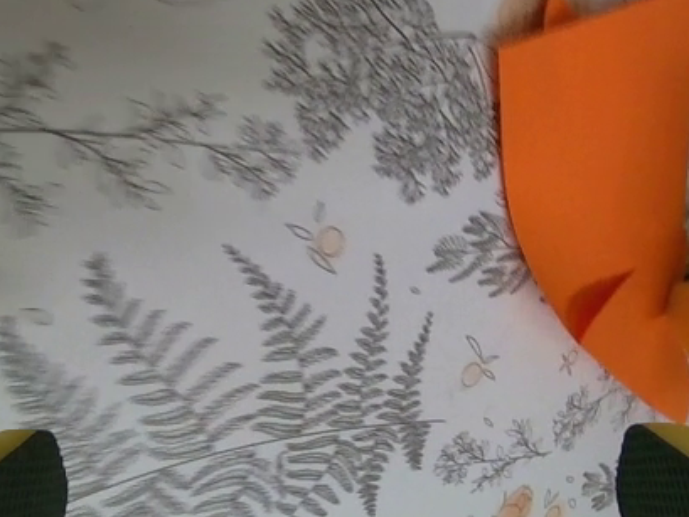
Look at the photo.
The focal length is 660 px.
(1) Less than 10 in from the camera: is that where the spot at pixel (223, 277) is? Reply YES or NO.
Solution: YES
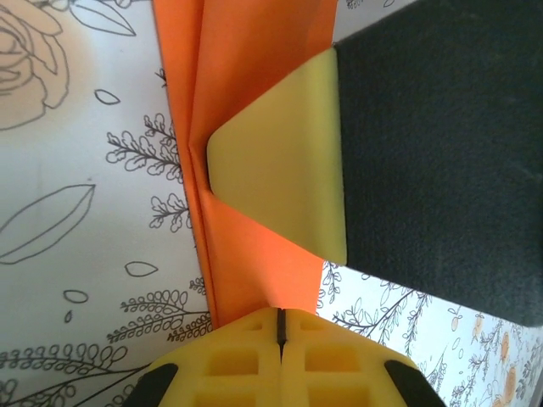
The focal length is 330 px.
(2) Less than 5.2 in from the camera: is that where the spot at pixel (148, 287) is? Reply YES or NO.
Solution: YES
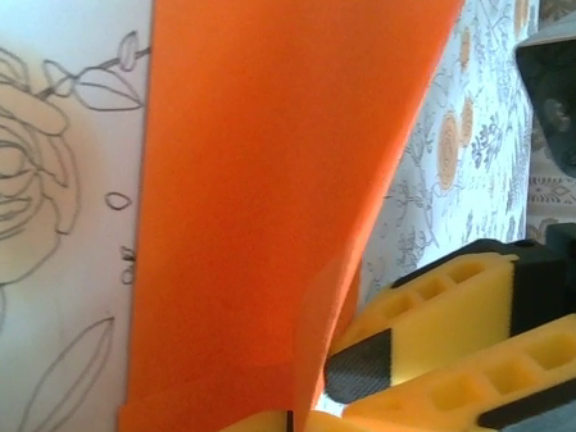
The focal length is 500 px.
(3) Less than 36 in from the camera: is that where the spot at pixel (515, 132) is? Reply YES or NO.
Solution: YES
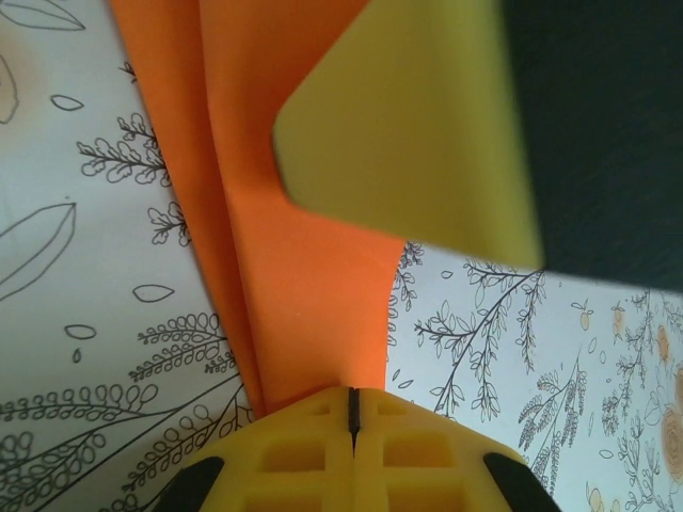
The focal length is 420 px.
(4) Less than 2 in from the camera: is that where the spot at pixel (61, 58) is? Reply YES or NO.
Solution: NO
